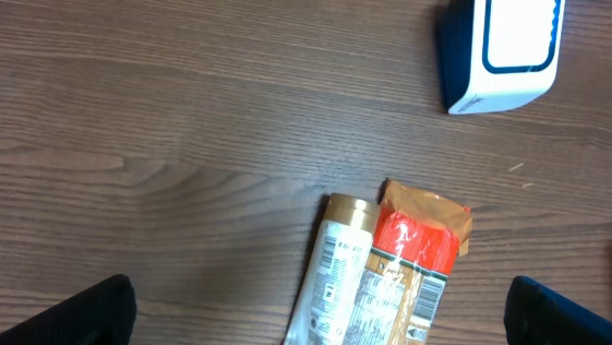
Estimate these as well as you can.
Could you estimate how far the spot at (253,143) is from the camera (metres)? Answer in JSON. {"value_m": 0.342}
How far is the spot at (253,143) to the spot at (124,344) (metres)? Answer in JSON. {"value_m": 0.259}
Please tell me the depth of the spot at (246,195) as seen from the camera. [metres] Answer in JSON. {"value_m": 0.337}
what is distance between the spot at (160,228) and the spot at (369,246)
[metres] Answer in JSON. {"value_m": 0.188}
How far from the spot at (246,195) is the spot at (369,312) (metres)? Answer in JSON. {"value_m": 0.153}
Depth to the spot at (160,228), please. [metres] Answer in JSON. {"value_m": 0.325}
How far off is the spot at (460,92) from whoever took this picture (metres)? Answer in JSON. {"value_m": 0.329}
